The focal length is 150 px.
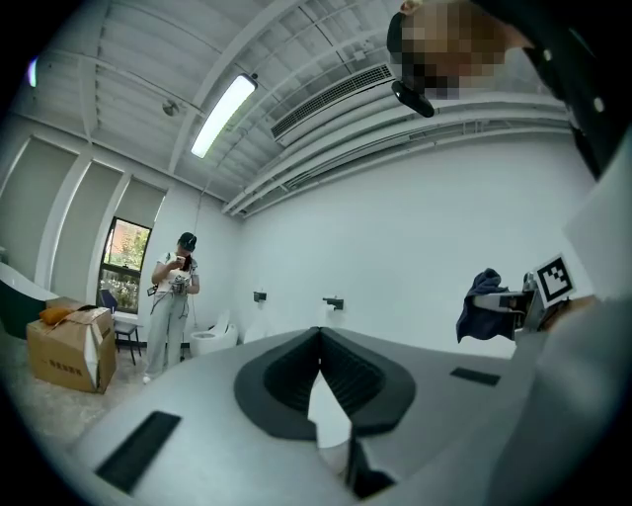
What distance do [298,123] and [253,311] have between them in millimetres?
2339

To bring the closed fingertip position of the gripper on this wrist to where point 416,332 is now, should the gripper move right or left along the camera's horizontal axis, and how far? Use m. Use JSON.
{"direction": "right", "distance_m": 0.709}

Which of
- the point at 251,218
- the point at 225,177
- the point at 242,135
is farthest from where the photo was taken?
the point at 251,218

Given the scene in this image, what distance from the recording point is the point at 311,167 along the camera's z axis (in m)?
1.520

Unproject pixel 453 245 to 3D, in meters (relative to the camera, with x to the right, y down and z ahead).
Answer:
(1.007, -0.064, 0.880)

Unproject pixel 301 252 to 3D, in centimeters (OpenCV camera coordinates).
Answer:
(-18.4, -1.9, 170.1)

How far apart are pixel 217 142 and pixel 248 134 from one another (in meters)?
0.461

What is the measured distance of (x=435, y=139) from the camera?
1025 millimetres

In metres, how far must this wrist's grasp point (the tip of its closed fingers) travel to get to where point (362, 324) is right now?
1.213

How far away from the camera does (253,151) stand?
5.455 ft

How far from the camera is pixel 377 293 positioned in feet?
3.737

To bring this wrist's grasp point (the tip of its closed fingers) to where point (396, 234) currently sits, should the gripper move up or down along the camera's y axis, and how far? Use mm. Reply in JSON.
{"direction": "up", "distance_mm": 216}

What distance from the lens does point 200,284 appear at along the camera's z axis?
206.8cm

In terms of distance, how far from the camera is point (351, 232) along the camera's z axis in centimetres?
140.3

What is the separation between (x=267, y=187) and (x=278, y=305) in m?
1.566

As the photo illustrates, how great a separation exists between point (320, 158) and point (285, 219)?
3.055 feet

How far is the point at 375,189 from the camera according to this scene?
1.351 m

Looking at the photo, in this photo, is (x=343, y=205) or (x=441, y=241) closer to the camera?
(x=441, y=241)

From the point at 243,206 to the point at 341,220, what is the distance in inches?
69.00

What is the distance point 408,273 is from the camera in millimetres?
1037

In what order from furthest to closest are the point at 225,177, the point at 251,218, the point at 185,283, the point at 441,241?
the point at 251,218 > the point at 225,177 > the point at 185,283 > the point at 441,241

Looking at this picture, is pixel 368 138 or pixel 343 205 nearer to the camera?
pixel 368 138

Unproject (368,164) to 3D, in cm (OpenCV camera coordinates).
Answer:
(52.3, -91.9, 135.1)

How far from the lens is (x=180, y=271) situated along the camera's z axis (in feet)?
3.734

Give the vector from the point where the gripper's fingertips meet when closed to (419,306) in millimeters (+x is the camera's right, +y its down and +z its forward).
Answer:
(734, 332, 827)

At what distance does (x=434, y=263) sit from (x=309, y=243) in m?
1.208
